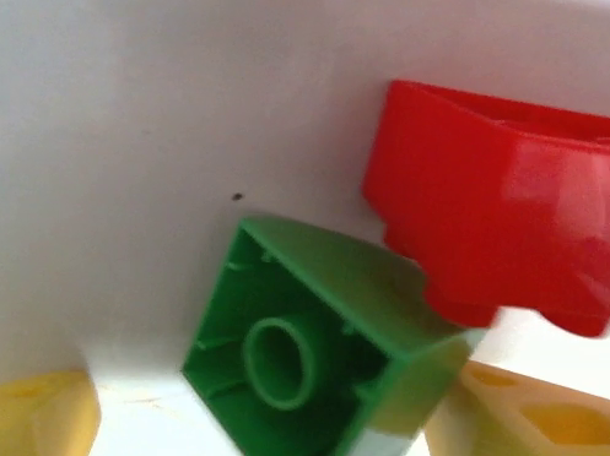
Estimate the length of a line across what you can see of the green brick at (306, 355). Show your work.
Physical size ~ 3.6 cm
Edges: (213, 293), (419, 430)
Size in pixels = sqrt((419 - 213)**2 + (430 - 293)**2) = 247 px
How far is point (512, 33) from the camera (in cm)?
7.1
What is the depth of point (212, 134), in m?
0.073
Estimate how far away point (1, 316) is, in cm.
8.2
